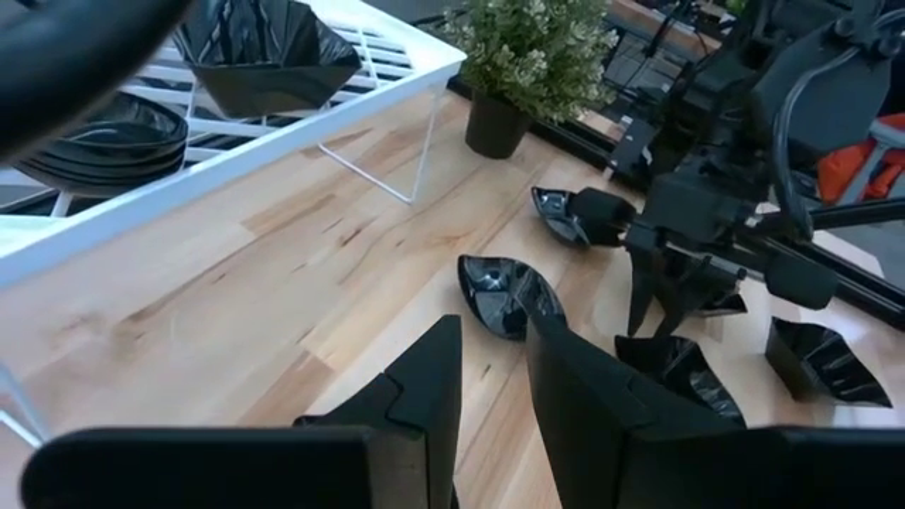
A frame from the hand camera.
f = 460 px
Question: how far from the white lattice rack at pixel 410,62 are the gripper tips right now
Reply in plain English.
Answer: The white lattice rack at pixel 410,62 sits 11.7 in from the gripper's fingertips.

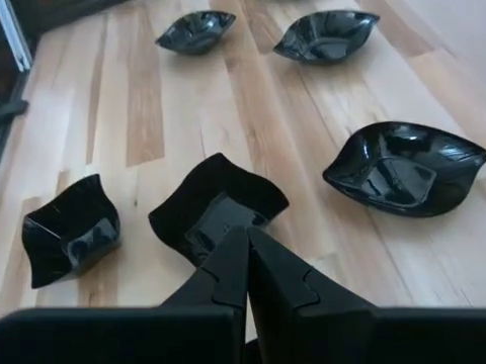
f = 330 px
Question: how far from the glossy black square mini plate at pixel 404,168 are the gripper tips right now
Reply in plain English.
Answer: The glossy black square mini plate at pixel 404,168 sits 7.0 in from the gripper's fingertips.

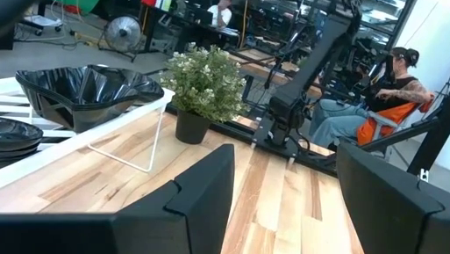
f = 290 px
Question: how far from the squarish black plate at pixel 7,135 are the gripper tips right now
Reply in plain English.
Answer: The squarish black plate at pixel 7,135 sits 9.1 in from the gripper's fingertips.

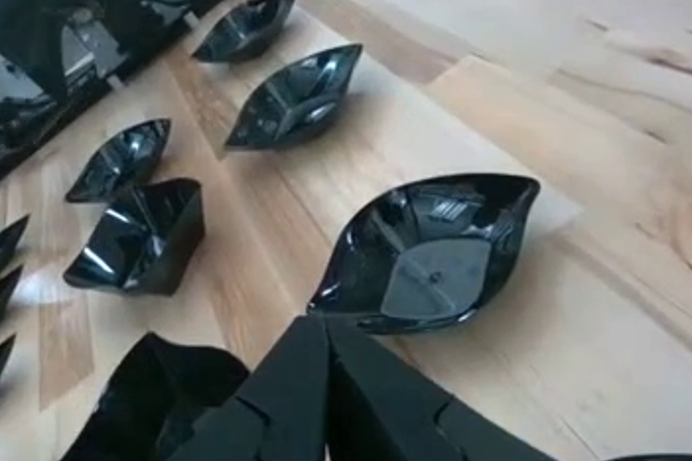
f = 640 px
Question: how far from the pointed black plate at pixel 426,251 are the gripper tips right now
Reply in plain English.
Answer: The pointed black plate at pixel 426,251 sits 7.1 in from the gripper's fingertips.

